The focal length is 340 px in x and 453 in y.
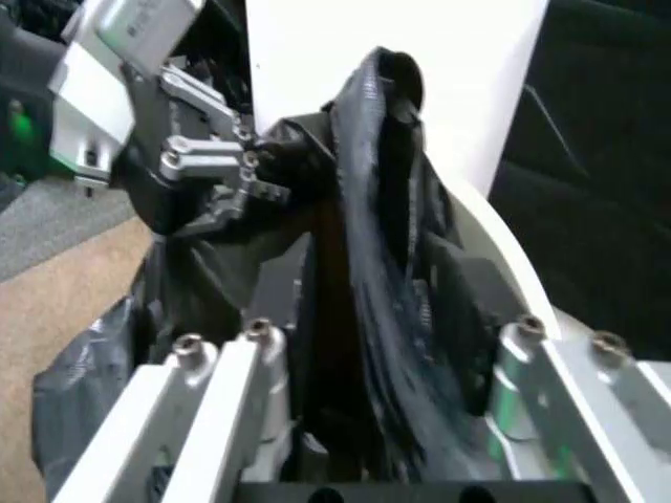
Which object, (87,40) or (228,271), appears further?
(228,271)

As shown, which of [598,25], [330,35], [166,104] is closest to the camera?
[166,104]

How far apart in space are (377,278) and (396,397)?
0.106ft

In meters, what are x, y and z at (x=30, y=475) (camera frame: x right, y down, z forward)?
(-0.405, 0.224, 0.458)

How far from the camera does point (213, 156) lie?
180mm

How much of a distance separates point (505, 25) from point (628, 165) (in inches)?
6.36

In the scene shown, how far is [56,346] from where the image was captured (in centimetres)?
56.5

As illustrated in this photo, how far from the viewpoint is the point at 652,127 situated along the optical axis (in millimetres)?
280

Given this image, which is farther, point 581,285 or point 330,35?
point 330,35

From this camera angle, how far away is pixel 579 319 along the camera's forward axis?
1.242 feet

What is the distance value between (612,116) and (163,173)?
360mm

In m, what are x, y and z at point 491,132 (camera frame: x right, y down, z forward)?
(0.197, -0.112, 0.418)

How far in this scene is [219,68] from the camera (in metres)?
0.855

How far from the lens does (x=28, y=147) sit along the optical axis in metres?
0.151

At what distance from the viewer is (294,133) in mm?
225

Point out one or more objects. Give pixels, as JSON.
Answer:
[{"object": "bag", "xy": [380, 209]}]

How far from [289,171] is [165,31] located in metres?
0.095

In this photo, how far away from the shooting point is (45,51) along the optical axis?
14.6 centimetres
